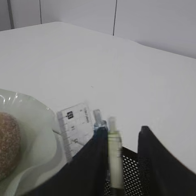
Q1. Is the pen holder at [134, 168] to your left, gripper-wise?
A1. no

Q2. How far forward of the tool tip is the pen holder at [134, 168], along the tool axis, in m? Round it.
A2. 0.03

